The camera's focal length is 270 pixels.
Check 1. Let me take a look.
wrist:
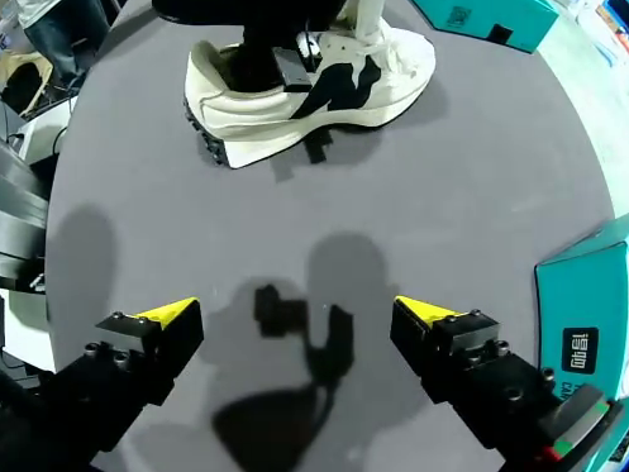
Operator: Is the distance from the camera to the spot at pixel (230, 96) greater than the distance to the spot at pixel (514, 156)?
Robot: nope
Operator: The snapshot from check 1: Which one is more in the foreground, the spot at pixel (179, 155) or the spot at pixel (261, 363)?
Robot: The spot at pixel (261, 363), by the look of it.
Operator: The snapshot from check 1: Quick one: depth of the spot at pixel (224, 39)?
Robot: That's 29.4 cm.
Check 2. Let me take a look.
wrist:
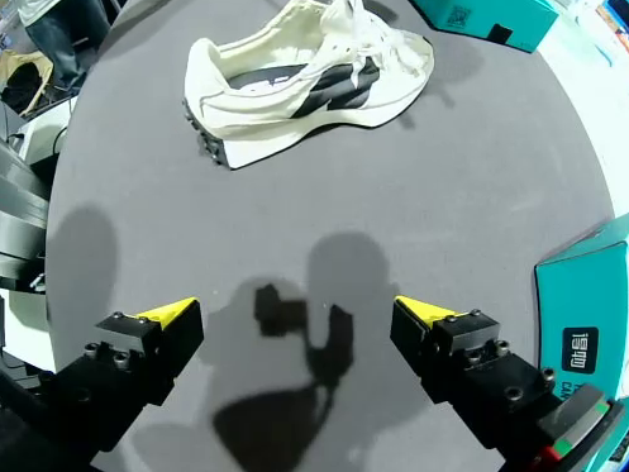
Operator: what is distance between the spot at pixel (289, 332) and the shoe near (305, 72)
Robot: Approximately 21.9 cm.
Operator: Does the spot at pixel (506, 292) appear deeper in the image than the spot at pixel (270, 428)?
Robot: yep
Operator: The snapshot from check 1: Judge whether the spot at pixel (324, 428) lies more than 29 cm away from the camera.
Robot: nope
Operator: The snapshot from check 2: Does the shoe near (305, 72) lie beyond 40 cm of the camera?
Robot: nope
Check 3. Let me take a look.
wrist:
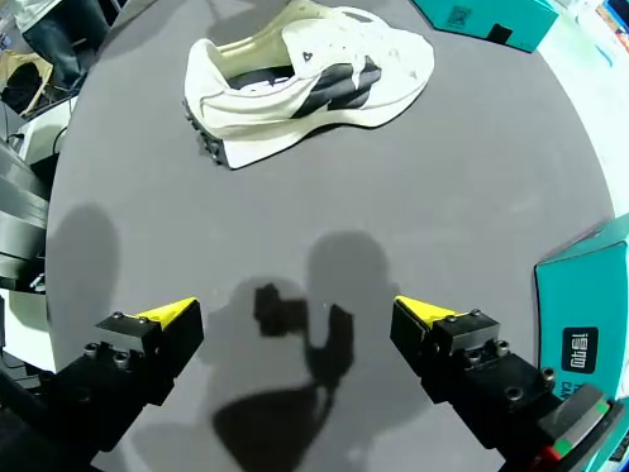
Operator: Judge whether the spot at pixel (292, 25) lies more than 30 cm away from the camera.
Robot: nope
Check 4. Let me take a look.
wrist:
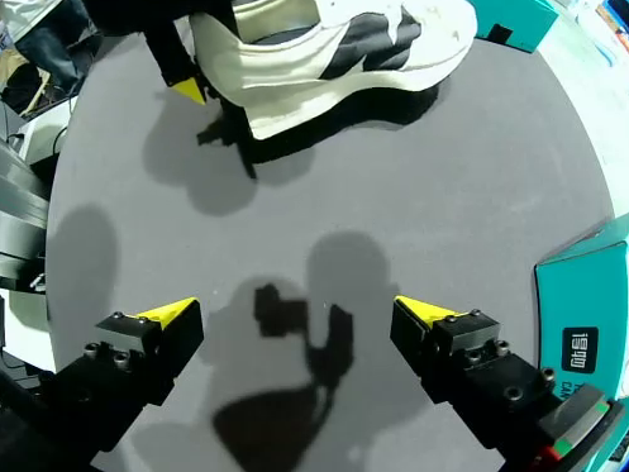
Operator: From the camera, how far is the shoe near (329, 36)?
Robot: Close to 15.9 cm.
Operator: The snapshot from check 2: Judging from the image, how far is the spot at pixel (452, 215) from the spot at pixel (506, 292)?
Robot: I get 11.4 cm.
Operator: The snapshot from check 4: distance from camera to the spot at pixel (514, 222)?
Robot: Depth: 25.8 cm.
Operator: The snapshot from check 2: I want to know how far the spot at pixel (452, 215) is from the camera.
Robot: Around 25.6 cm.
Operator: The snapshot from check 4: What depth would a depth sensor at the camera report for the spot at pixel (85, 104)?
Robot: It's roughly 26.3 cm from the lens.
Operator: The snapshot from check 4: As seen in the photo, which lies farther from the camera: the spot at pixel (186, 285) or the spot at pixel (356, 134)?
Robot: That would be the spot at pixel (356, 134).
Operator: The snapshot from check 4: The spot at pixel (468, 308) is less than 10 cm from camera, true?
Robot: nope
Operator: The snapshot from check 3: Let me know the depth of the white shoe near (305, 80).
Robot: The depth is 18.6 cm.
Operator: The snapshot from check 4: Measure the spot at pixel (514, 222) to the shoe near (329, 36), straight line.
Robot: They're about 28.4 cm apart.
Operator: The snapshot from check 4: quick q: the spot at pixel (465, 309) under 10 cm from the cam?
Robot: nope
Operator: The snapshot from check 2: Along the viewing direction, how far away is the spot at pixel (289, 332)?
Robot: Roughly 22.8 cm.
